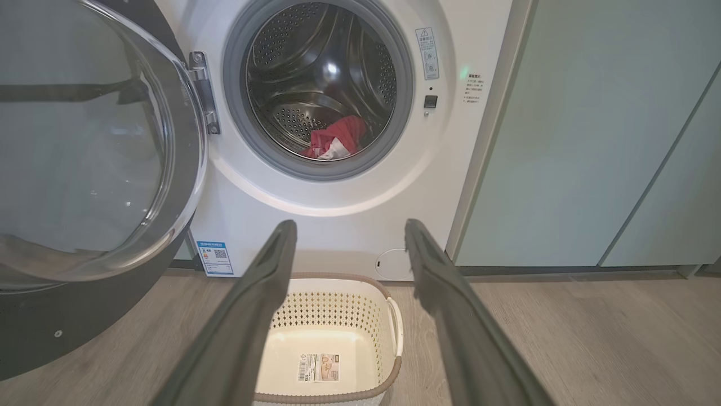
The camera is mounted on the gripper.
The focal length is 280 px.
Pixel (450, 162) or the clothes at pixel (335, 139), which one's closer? pixel (450, 162)
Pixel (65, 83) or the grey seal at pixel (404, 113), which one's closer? pixel (65, 83)
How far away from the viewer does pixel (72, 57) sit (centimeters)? 26.2 cm
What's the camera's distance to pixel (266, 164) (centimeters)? 55.6 cm
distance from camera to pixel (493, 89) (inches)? 18.8 in
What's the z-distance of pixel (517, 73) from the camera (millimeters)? 461 mm
